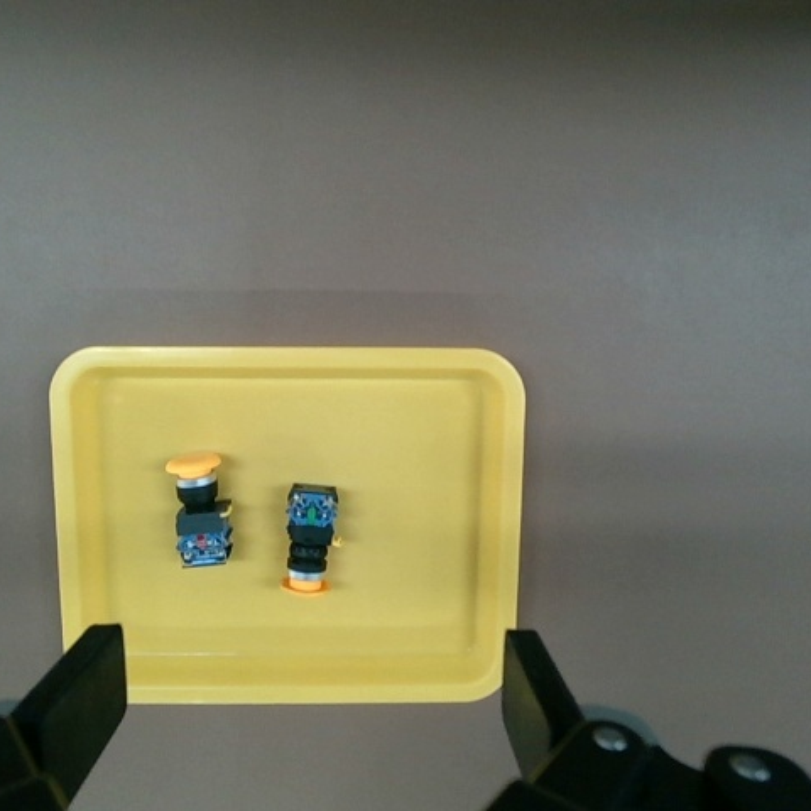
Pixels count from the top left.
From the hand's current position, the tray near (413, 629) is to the right.
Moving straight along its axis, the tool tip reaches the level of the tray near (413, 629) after 330 mm.
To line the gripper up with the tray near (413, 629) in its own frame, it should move 52 mm right and 152 mm down.
